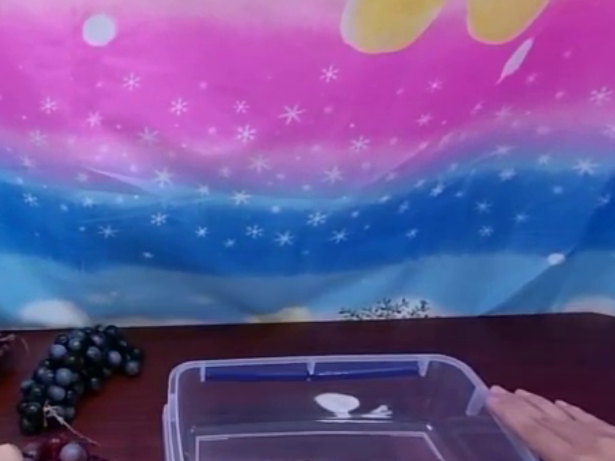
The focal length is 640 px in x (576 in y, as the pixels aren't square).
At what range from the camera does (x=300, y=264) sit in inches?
27.24

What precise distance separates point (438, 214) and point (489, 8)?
24.6cm

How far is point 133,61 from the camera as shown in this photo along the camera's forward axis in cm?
51.9

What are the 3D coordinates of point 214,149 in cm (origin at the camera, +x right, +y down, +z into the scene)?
(-8.0, -8.0, 57.3)

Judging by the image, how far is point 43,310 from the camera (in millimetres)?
679

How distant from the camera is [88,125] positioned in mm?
536

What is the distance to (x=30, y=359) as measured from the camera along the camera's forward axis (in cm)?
65.3

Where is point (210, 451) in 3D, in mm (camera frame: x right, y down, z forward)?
(-88, 233, 603)

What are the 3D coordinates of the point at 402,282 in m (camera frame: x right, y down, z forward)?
(0.099, 0.065, 0.785)

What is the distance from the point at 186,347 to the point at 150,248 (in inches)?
6.12

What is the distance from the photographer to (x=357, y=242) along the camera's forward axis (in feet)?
2.270

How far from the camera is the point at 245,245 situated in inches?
25.66

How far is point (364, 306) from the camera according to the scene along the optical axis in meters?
0.786

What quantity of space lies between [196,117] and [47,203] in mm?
174

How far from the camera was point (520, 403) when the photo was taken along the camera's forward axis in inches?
21.96
